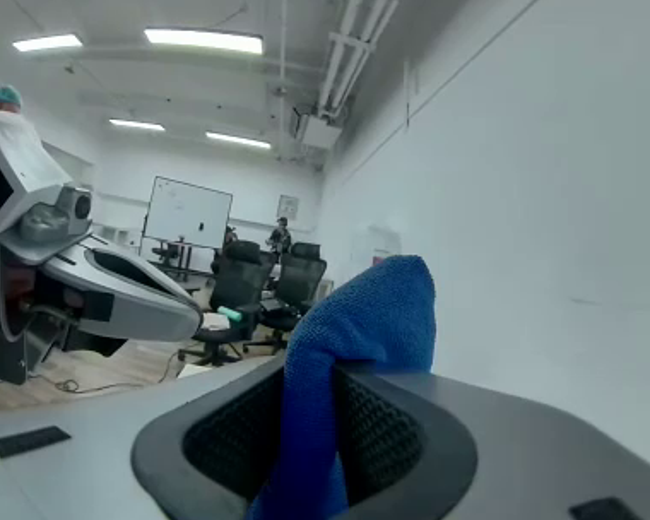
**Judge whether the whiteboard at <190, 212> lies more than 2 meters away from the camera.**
yes

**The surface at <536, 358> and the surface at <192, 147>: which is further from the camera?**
the surface at <192, 147>

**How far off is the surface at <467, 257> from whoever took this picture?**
approx. 1.01 meters

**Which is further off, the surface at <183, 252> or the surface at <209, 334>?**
the surface at <183, 252>

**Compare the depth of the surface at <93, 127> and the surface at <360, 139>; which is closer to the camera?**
the surface at <360, 139>

